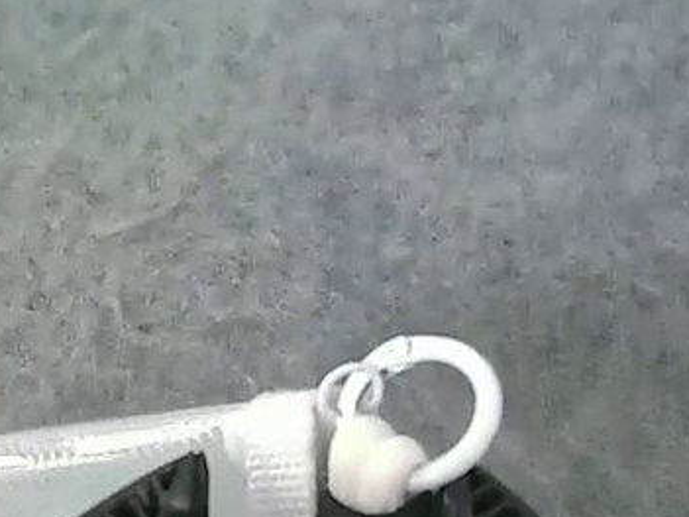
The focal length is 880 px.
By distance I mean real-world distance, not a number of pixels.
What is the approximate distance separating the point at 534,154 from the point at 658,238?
1.62 inches

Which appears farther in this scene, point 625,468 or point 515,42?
point 515,42

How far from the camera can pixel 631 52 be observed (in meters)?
0.272

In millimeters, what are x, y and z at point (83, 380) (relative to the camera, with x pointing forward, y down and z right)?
(241, 34, -73)

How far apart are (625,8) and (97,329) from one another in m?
0.182

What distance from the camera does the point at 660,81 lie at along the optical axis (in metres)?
0.267

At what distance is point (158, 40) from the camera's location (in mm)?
291

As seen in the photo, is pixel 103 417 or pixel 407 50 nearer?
pixel 103 417

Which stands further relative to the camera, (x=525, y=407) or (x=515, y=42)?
(x=515, y=42)

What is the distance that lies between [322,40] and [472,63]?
0.154ft

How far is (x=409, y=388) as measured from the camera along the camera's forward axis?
23.0 centimetres

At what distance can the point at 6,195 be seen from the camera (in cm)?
27.0

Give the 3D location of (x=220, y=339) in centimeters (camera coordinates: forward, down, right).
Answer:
(24.3, 2.2, -3.4)

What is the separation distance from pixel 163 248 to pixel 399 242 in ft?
0.225

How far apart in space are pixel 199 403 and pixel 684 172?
0.147m

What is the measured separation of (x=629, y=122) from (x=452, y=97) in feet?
0.164

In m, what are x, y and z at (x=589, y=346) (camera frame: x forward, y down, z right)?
(0.234, 0.023, 0.063)

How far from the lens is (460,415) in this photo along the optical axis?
22.5 centimetres

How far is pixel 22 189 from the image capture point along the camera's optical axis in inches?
10.64

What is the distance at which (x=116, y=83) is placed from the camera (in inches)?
11.24

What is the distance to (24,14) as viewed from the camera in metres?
0.302
